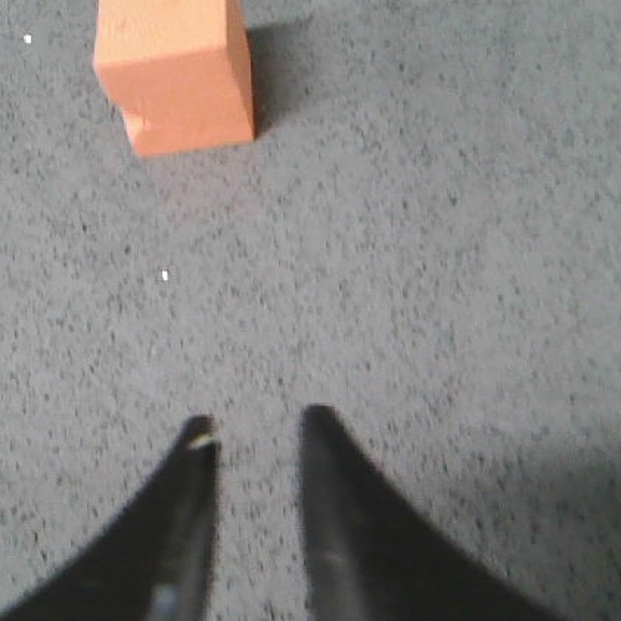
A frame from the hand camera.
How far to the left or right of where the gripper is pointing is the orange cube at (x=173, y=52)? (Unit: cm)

left by 3.9 cm

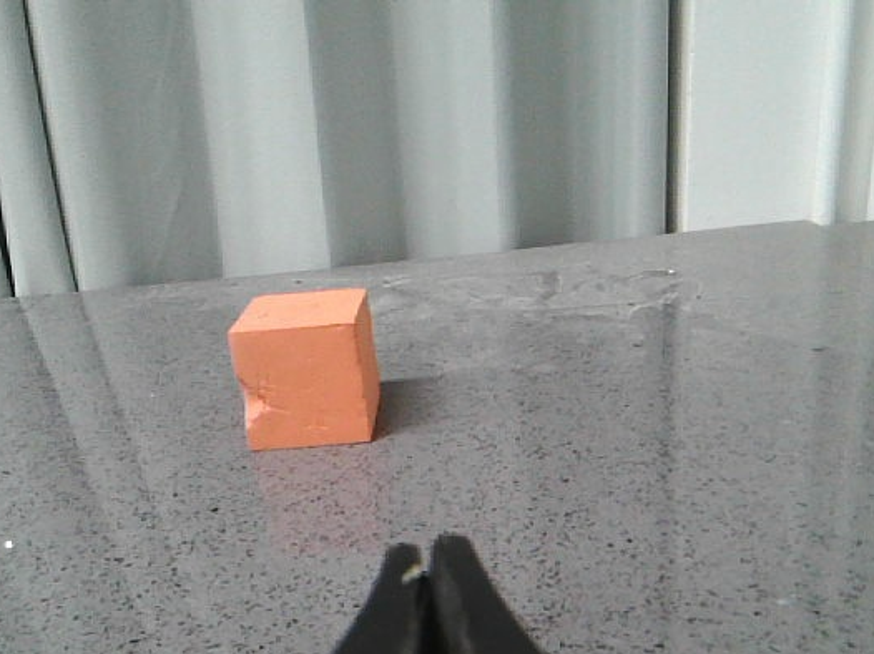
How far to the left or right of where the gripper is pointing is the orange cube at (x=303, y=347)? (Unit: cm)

left by 6.1 cm

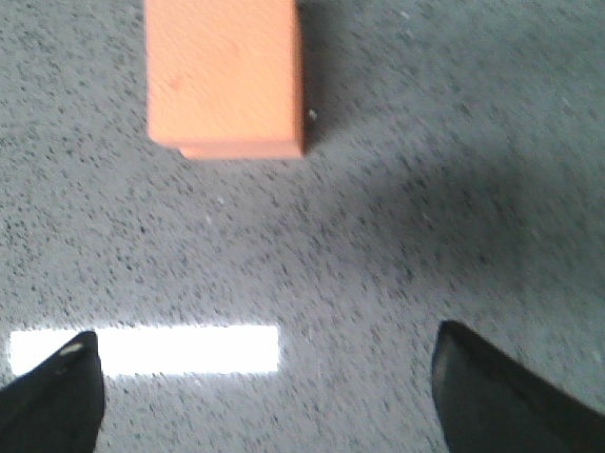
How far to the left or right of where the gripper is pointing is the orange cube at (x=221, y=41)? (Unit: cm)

left by 2.2 cm

